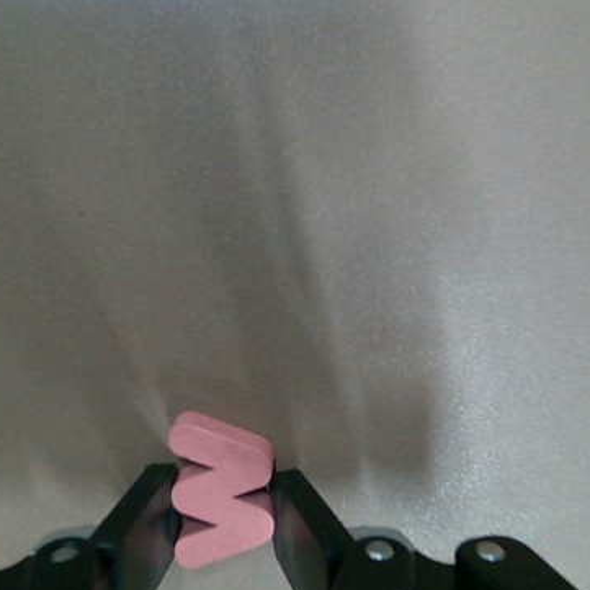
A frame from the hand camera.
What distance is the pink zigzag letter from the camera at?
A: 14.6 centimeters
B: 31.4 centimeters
A
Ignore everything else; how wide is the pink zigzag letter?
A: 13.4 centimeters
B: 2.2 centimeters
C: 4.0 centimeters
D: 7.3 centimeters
B
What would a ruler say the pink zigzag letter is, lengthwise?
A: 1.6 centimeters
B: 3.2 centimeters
B
